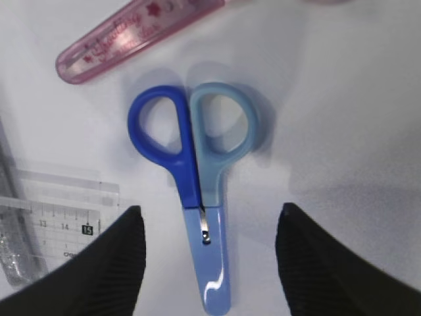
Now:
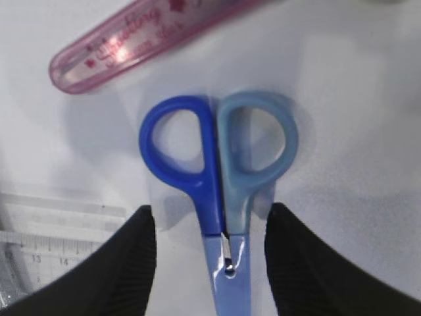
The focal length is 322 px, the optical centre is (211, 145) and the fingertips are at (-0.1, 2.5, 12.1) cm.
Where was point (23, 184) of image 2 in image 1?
[34, 161]
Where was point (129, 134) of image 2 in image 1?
[119, 119]
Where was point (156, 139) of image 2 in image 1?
[142, 123]
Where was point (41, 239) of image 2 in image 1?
[47, 207]
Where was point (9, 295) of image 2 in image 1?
[20, 257]
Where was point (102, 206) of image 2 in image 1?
[99, 182]
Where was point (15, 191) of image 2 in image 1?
[27, 168]
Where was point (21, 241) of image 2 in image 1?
[31, 208]
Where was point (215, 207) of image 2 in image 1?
[192, 183]
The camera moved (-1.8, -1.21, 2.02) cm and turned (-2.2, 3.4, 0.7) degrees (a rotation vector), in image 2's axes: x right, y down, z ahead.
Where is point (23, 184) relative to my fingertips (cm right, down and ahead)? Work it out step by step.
Same point in image 1: (34, 161)
Lens distortion: small
Corrected for the turn = (34, 161) rotated by (2.2, -3.4, -0.7) degrees = (9, 151)
Shift in y = 151 − 184 = -33 px
Pixels from centre = 151 − 145 = 6 px
Depth = (focal length × move down − pixels from centre × move ahead) ÷ shift = (322 × (-1.21) − 6 × 2.02) ÷ (-33) = (-389.62 − 12.12) ÷ (-33) = -401.74 ÷ (-33) = 12.2 cm
Right of the camera = (x − centre x) × depth ÷ focal length = (23 − 211) × 12.2 ÷ 322 = -7.1 cm
Down from the camera = (y − centre y) × depth ÷ focal length = (184 − 145) × 12.2 ÷ 322 = 1.5 cm
Offset = (right, down, depth) − fingertips = (-7.1, 1.5, 12.2) − (-0.1, 2.5, 12.1) = (-7.0, -1.0, 0.1) cm
Would closing now pinch that exact spot? no
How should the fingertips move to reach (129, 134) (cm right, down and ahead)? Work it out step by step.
Same point in image 1: (119, 119)
Lens distortion: small
Corrected for the turn = (119, 119) rotated by (2.2, -3.4, -0.7) degrees = (97, 107)
Shift in x = 97 − 129 = -32 px
Pixels from centre = 97 − 211 = -114 px
Depth = (focal length × move right − pixels from centre × move ahead) ÷ shift = (322 × (-1.8) − (-114) × 2.02) ÷ (-32) = (-579.6 − (-230.28)) ÷ (-32) = -349.32 ÷ (-32) = 10.9 cm
Right of the camera = (x − centre x) × depth ÷ focal length = (129 − 211) × 10.9 ÷ 322 = -2.8 cm
Down from the camera = (y − centre y) × depth ÷ focal length = (134 − 145) × 10.9 ÷ 322 = -0.4 cm
Offset = (right, down, depth) − fingertips = (-2.8, -0.4, 10.9) − (-0.1, 2.5, 12.1) = (-2.7, -2.9, -1.2) cm
Would closing now pinch that exact spot? no
